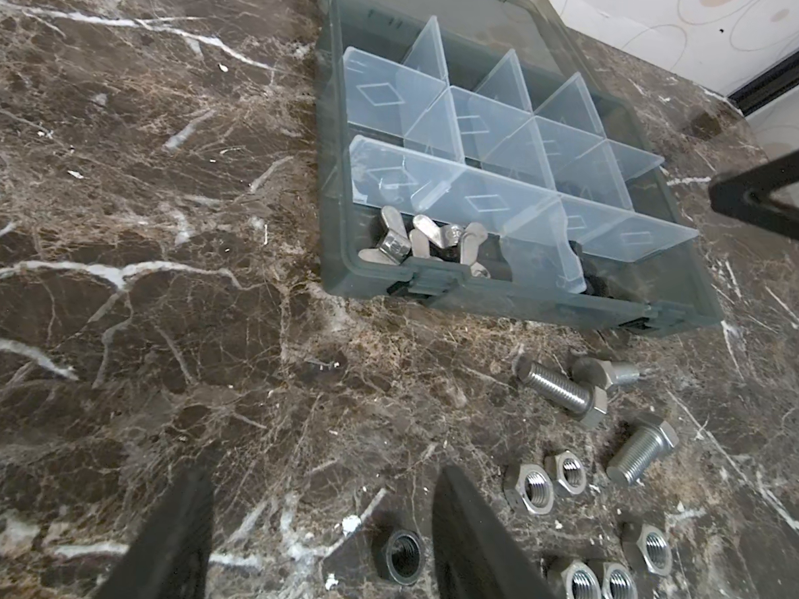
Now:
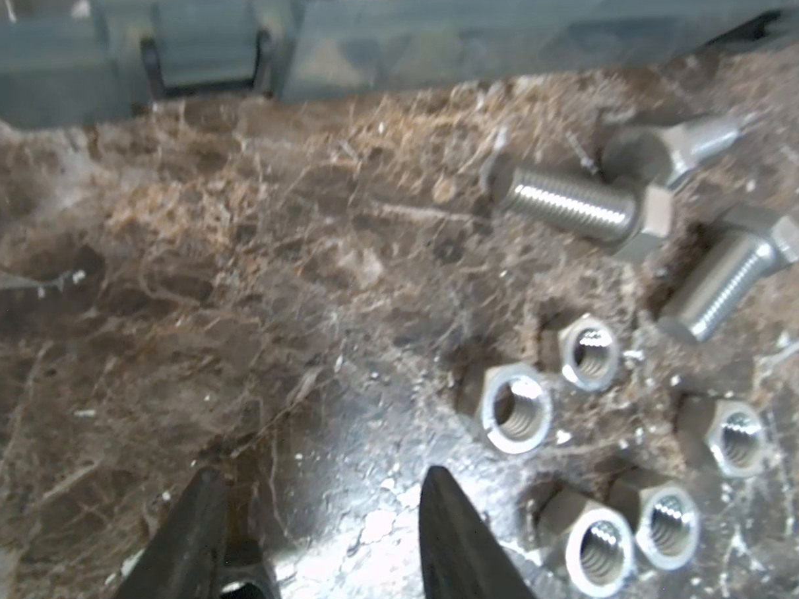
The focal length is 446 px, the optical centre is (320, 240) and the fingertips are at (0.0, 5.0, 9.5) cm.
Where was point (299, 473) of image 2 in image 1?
[425, 499]
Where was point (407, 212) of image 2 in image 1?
[478, 374]
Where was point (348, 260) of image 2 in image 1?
[450, 391]
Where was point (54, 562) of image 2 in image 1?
[313, 507]
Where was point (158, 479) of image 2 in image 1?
[361, 478]
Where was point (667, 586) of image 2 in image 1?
out of view
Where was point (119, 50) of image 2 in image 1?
[404, 278]
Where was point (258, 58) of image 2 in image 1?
[443, 290]
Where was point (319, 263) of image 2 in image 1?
[437, 388]
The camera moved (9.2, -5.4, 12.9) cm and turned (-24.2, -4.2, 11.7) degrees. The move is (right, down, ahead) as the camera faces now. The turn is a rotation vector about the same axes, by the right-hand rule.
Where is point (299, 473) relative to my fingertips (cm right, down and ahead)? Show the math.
Same point in image 1: (425, 499)
Lens distortion: small
Corrected for the turn = (425, 499) rotated by (24.2, 4.2, -11.7) degrees = (472, 265)
Parallax in y = 265 - 473 = -208 px
Pixels from centre = 265 - 240 = 25 px
Depth = (focal length × move down - pixels from centre × move ahead) / parallax = (446 × (-5.4) - 25 × 12.9) / (-208) = (-2408.4 - 322.5) / (-208) = -2730.9 / (-208) = 13.1 cm
Right of the camera ≈ -0.6 cm
Down from the camera ≈ 6.4 cm
From the fingertips = (right, down, depth) - fingertips = (-0.6, 6.4, 13.1) - (0.0, 5.0, 9.5) = (-0.6, 1.4, 3.6) cm
Is that point where the fingertips would close? no
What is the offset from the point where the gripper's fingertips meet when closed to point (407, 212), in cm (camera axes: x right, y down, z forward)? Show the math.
Same point in image 1: (478, 374)
Lens distortion: small
Corrected for the turn = (478, 374) rotated by (24.2, 4.2, -11.7) degrees = (517, 145)
Parallax in x = 517 - 407 = 110 px
Pixels from centre = 517 - 320 = 197 px
Depth = (focal length × move right - pixels from centre × move ahead) / parallax = (446 × 9.2 - 197 × 12.9) / 110 = (4103.2 - 2541.3) / 110 = 1561.9 / 110 = 14.2 cm
Right of the camera = (x - centre x) × depth / focal length = (407 - 320) × 14.2 / 446 = 2.8 cm
Down from the camera = (y - centre y) × depth / focal length = (212 - 240) × 14.2 / 446 = -0.9 cm
From the fingertips = (right, down, depth) - fingertips = (2.8, -0.9, 14.2) - (0.0, 5.0, 9.5) = (2.8, -5.9, 4.7) cm
Is that point where the fingertips would close? no
